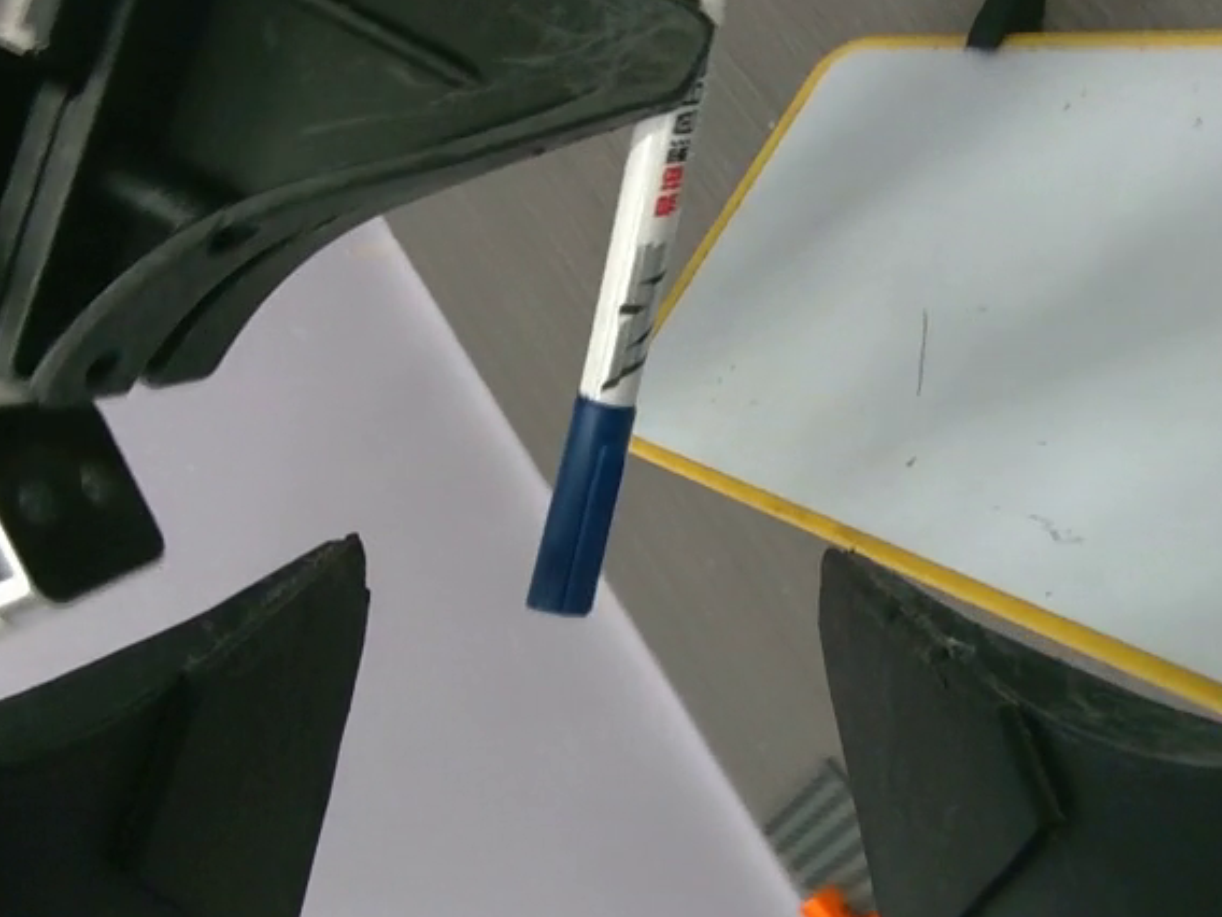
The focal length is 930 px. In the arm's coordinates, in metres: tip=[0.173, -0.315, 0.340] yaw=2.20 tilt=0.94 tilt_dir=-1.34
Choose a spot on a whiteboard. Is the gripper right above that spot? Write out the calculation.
Whiteboard: pixel (1091, 332)
Going straight down, the gripper lands at: (1217, 255)
Offset right in the picture: about -0.018 m
Offset up in the picture: about -0.025 m
Picture right, in the arm's axes = (cos(yaw), sin(yaw)) = (cos(2.20), sin(2.20)) = (-0.589, 0.808)
Picture up, in the arm's axes = (-sin(yaw), cos(yaw)) = (-0.808, -0.589)
Move = offset right * picture right + offset up * picture up = -0.018 * (-0.589, 0.808) + (-0.025) * (-0.808, -0.589) = (0.031, 0.000) m
Target = tip + move = (0.173, -0.315) + (0.031, 0.000) = (0.204, -0.315) m
Length of the move = sqrt(0.031^2 + 0.000^2) = 0.031 m
Lined up (within 0.02 m)? 0.031 >= 0.02, so no
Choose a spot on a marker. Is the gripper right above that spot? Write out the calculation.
Marker: pixel (571, 554)
Going straight down, the gripper lands at: (1217, 255)
Offset right in the picture: about -0.009 m
Offset up in the picture: about -0.005 m
Picture right, in the arm's axes = (cos(yaw), sin(yaw)) = (cos(2.20), sin(2.20)) = (-0.589, 0.808)
Picture up, in the arm's axes = (-sin(yaw), cos(yaw)) = (-0.808, -0.589)
Move = offset right * picture right + offset up * picture up = -0.009 * (-0.589, 0.808) + (-0.005) * (-0.808, -0.589) = (0.009, -0.004) m
Target = tip + move = (0.173, -0.315) + (0.009, -0.004) = (0.182, -0.319) m
Length of the move = sqrt(0.009^2 + (-0.004)^2) = 0.010 m
Lined up (within 0.02 m)? 0.010 < 0.02, so yes
